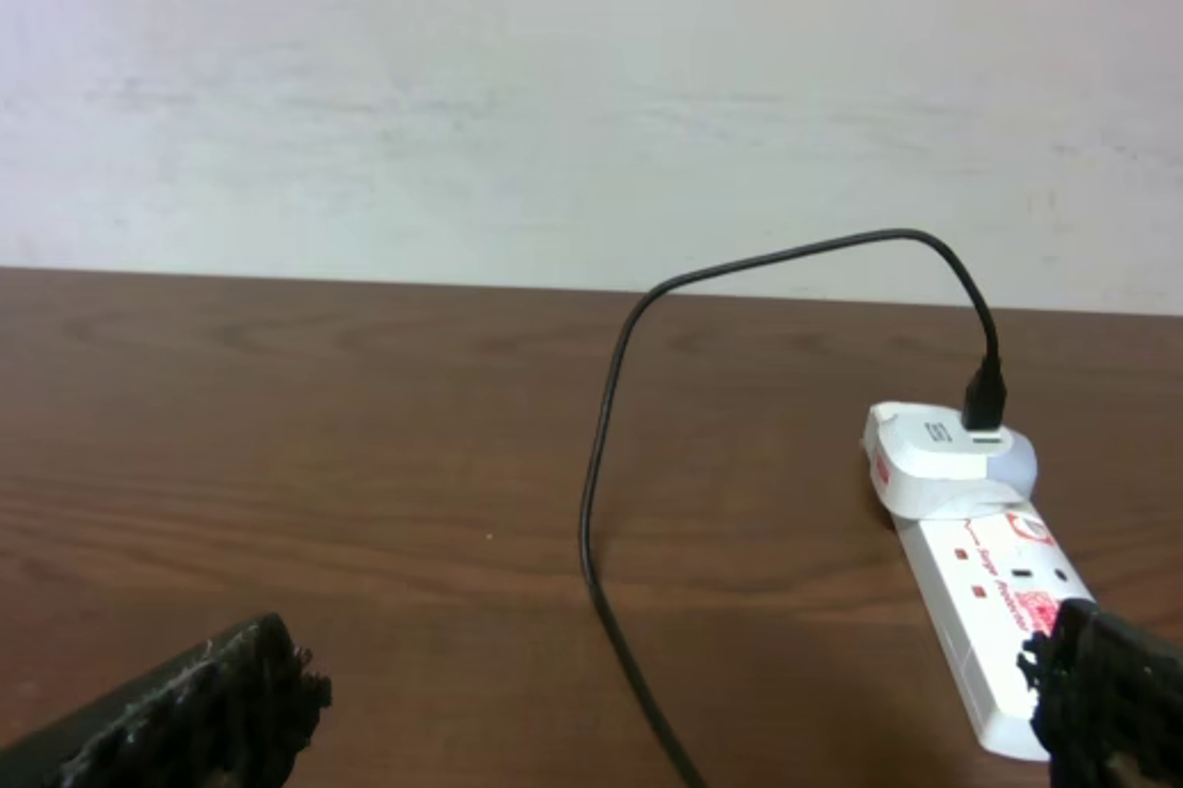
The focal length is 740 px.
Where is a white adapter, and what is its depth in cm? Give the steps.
Position in the image: (953, 476)
Edges: (923, 598), (1056, 543)
Size in pixels = sqrt((1056 - 923)^2 + (598 - 543)^2) = 144 px
True size: about 6.2 cm
Distance = focal length * true size / size in pixels = 740 * 6.2 / 144 = 31.9 cm
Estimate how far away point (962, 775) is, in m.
0.26
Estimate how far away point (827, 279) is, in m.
0.61
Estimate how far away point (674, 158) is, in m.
0.56
